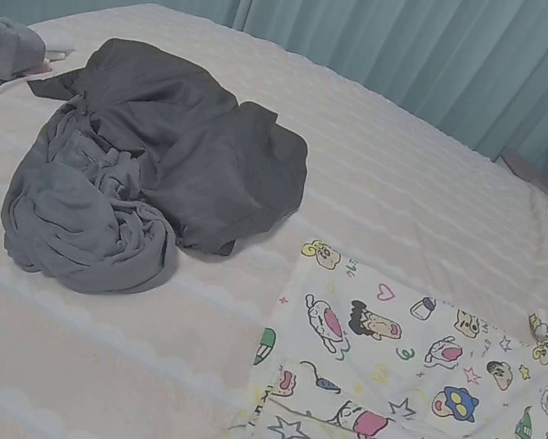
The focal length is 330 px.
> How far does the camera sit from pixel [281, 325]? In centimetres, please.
27.8 cm
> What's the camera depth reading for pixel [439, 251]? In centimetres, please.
47.1 cm
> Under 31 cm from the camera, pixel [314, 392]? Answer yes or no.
Yes
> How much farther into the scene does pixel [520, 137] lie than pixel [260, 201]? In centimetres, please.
100.9 cm
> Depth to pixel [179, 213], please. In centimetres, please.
29.7 cm
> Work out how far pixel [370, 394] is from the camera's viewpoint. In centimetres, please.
24.5 cm
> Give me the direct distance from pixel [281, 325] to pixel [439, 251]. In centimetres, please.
31.7 cm
